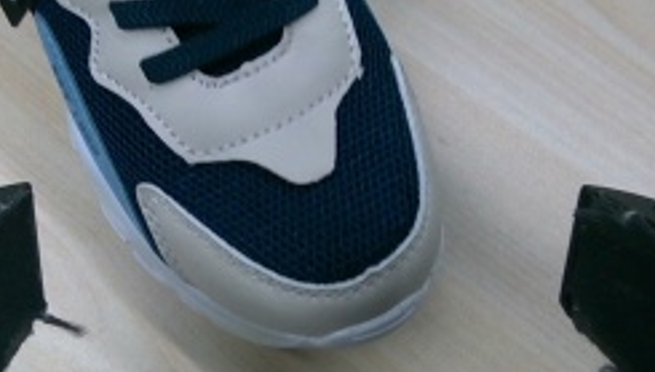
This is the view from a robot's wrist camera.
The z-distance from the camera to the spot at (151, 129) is 5.1 inches.
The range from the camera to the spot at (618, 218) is 3.4 inches.
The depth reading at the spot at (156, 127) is 5.1 inches.
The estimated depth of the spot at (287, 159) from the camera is 5.1 inches.
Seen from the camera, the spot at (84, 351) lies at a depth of 6.4 inches.
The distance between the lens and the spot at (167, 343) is 6.6 inches.
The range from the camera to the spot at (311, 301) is 5.1 inches.
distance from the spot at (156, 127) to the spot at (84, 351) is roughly 3.1 inches
